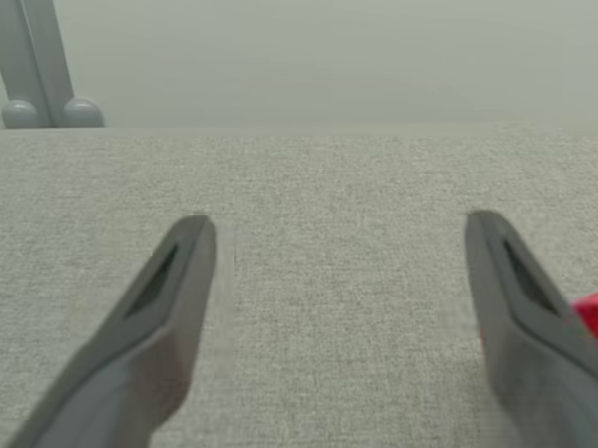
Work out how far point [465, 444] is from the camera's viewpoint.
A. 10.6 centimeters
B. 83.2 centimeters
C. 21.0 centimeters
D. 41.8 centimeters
C
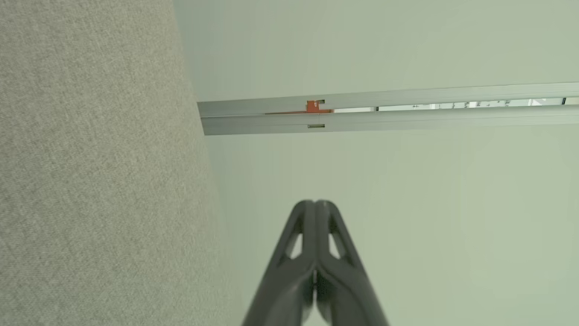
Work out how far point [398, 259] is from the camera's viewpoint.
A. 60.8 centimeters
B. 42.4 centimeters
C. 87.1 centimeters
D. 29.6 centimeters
C
